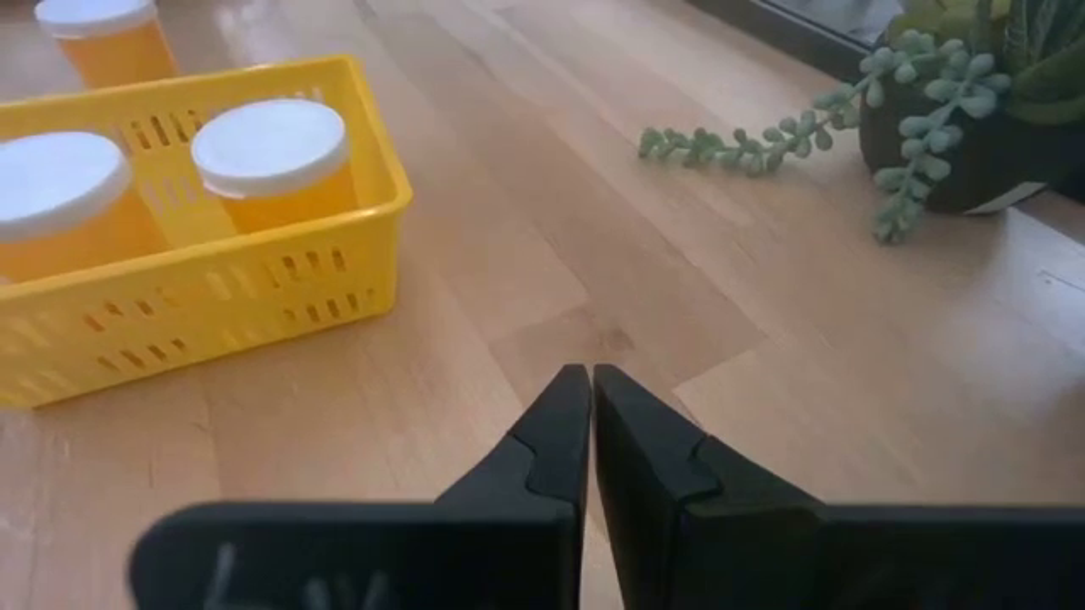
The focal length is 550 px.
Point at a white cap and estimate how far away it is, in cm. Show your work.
Position in the image: (268, 146)
Edge pixels: (194, 157), (345, 138)
Span in pixels = √((345 − 194)² + (157 − 138)²) = 152 px
Actual span ≈ 4.4 cm
Depth = focal length × actual span / span in pixels = 550 × 4.4 / 152 = 15.9 cm
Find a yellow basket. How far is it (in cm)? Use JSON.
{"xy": [107, 324], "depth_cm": 16.2}
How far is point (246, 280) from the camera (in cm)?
16.8
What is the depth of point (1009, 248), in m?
0.247
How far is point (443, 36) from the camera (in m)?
0.392
